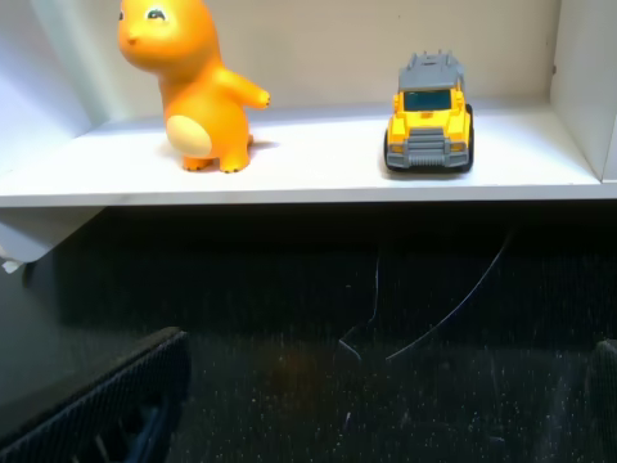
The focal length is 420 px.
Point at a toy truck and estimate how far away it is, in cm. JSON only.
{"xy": [429, 134], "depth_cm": 28.1}
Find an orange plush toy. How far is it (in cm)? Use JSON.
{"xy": [169, 44], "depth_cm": 28.9}
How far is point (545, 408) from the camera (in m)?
0.247
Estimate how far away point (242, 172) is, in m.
0.352
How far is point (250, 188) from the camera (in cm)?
32.6
